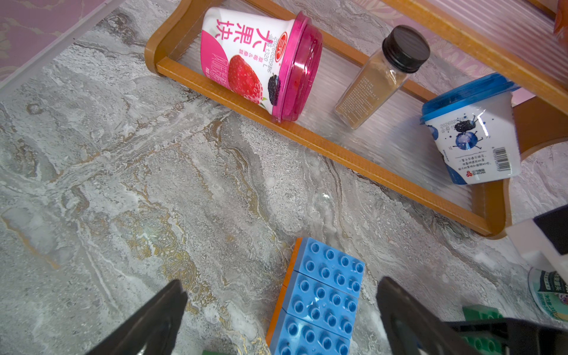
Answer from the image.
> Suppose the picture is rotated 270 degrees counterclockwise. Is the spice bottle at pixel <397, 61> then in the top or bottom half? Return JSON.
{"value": "bottom"}
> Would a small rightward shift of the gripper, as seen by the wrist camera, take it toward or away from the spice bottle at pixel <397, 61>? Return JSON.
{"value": "toward"}
